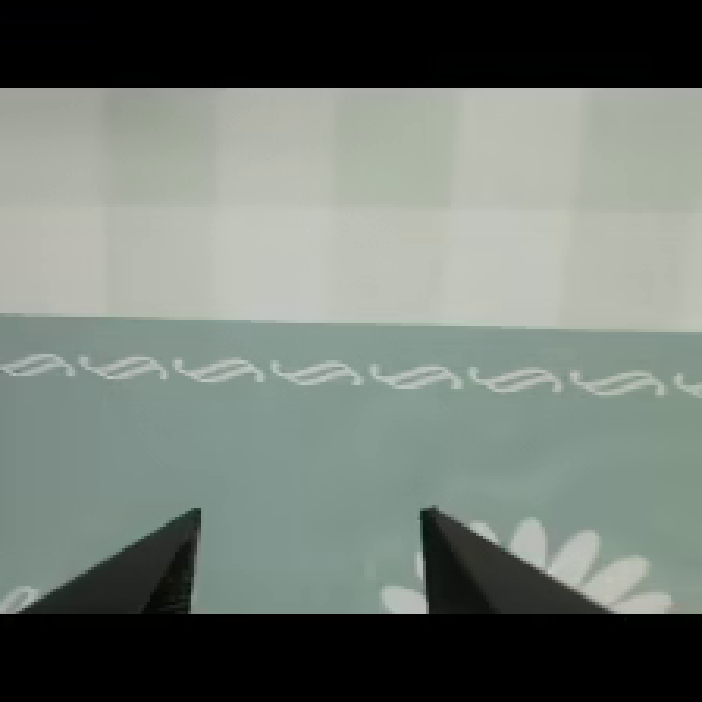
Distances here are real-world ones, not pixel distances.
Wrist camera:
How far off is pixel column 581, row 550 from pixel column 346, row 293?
13.2 cm

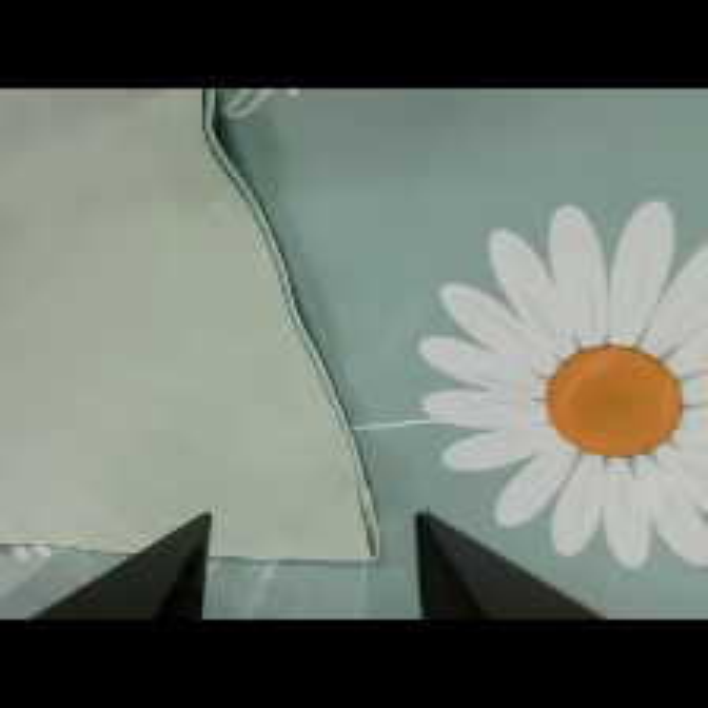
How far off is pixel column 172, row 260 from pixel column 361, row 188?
8.0 cm

